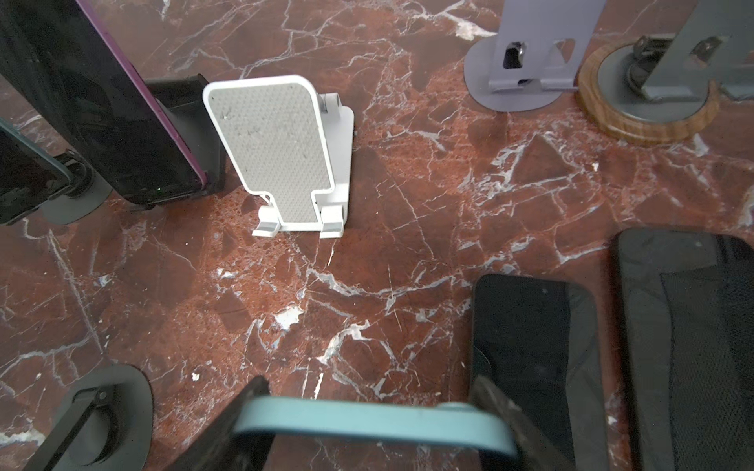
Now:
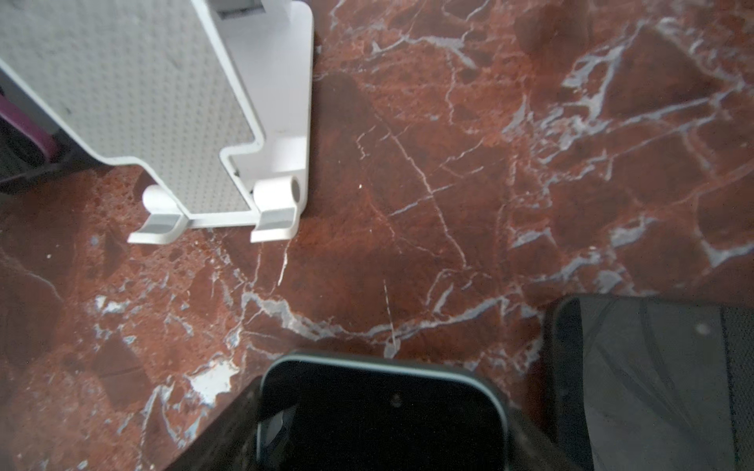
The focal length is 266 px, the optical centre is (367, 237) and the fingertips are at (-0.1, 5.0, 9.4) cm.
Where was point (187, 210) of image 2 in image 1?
[282, 220]
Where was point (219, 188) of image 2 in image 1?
[304, 209]
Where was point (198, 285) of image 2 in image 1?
[280, 263]
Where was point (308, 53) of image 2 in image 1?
[350, 136]
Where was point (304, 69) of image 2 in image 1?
[348, 145]
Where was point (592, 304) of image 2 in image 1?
[494, 277]
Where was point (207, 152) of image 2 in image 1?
[305, 191]
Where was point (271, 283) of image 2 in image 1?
[324, 264]
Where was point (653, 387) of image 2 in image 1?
[520, 320]
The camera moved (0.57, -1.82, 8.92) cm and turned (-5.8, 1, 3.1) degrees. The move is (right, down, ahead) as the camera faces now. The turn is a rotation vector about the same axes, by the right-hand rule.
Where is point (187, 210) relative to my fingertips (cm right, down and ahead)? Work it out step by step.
Same point in image 1: (282, 220)
Lens distortion: small
Without the rotation = (282, 220) rotated by (5.8, -1, -3.1) degrees = (274, 197)
Disparity in x = 274 − 187 = 87 px
Pixels from centre = 274 − 367 = -93 px
Depth = (focal length × move right − pixels from centre × move ahead) ÷ disparity = (266 × 0.57 − (-93) × 8.92) ÷ 87 = (151.62 − (-829.56)) ÷ 87 = 981.18 ÷ 87 = 11.3 cm
Right of the camera = (x − centre x) × depth ÷ focal length = (187 − 367) × 11.3 ÷ 266 = -7.6 cm
Down from the camera = (y − centre y) × depth ÷ focal length = (210 − 237) × 11.3 ÷ 266 = -1.1 cm
From the fingertips = (right, down, depth) − fingertips = (-7.6, -1.1, 11.3) − (-0.1, 5.0, 9.4) = (-7.5, -6.1, 1.9) cm
Between the fingers? no
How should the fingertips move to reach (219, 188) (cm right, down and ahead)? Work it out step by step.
Same point in image 1: (304, 209)
Lens distortion: small
Without the rotation = (304, 209) rotated by (5.8, -1, -3.1) degrees = (296, 185)
Disparity in x = 296 − 219 = 77 px
Pixels from centre = 296 − 367 = -71 px
Depth = (focal length × move right − pixels from centre × move ahead) ÷ disparity = (266 × 0.57 − (-71) × 8.92) ÷ 77 = (151.62 − (-633.32)) ÷ 77 = 784.94 ÷ 77 = 10.2 cm
Right of the camera ≈ -5.7 cm
Down from the camera ≈ -1.7 cm
From the fingertips = (right, down, depth) − fingertips = (-5.7, -1.7, 10.2) − (-0.1, 5.0, 9.4) = (-5.6, -6.7, 0.8) cm
Between the fingers? no
